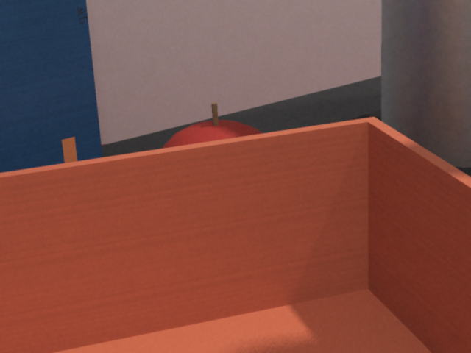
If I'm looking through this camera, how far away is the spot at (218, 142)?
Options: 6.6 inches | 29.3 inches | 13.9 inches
13.9 inches

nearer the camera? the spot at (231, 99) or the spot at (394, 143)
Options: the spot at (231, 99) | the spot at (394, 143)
the spot at (394, 143)

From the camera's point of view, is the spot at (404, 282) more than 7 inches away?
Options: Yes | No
Yes

